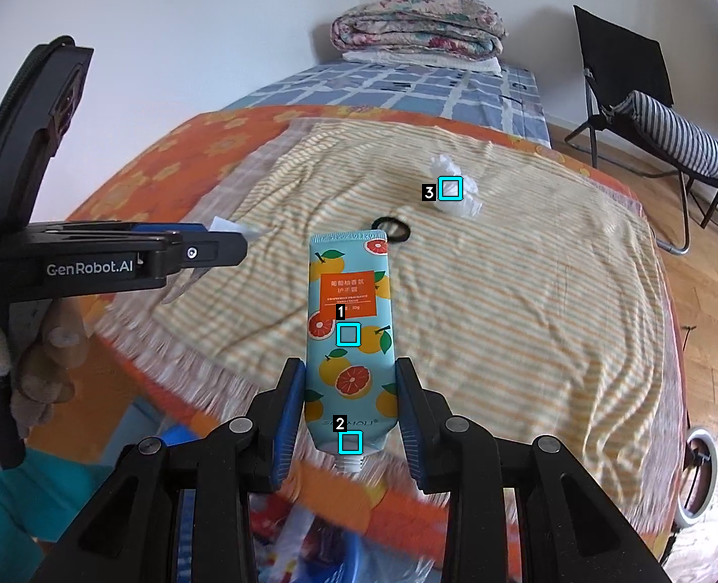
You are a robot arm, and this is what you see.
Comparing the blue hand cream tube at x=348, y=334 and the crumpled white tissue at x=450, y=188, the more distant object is the crumpled white tissue.
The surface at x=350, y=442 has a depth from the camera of ten centimetres.
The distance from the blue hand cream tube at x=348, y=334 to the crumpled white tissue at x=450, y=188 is twenty-five centimetres.
